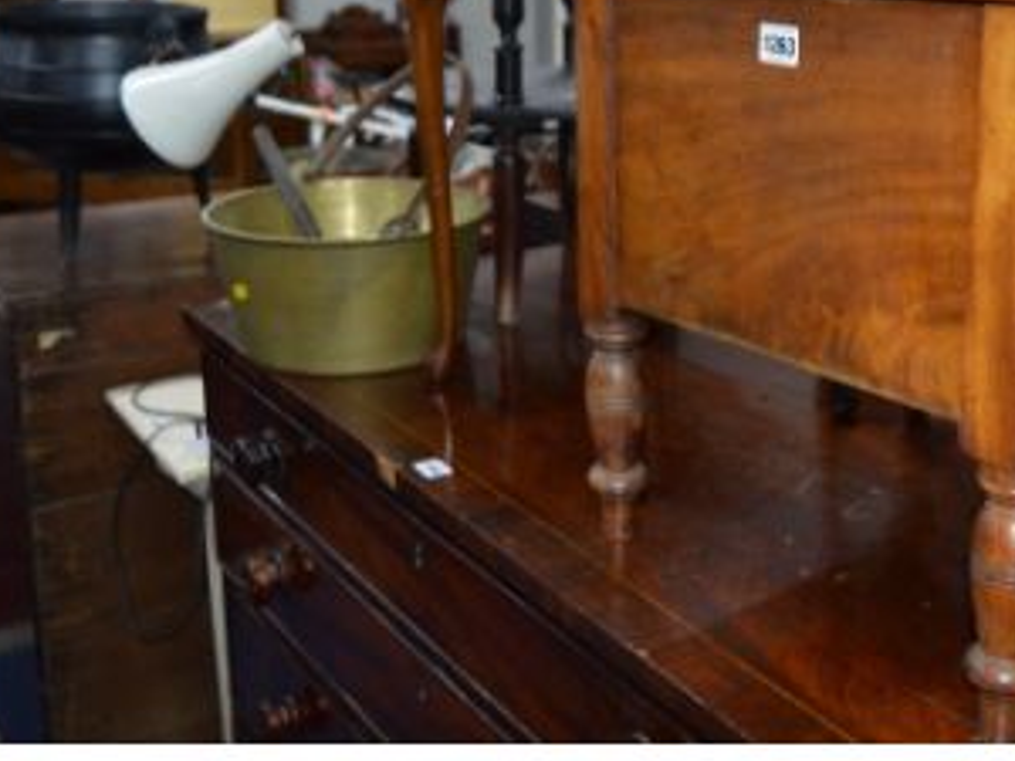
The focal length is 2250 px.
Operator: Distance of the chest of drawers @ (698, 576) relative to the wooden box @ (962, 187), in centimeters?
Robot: 43.1 cm
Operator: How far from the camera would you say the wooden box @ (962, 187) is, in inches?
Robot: 57.9 in
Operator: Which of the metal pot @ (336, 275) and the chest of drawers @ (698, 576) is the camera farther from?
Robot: the metal pot
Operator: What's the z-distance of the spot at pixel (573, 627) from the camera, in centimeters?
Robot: 170.1 cm
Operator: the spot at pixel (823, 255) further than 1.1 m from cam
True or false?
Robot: true
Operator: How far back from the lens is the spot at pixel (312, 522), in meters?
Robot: 2.133 m
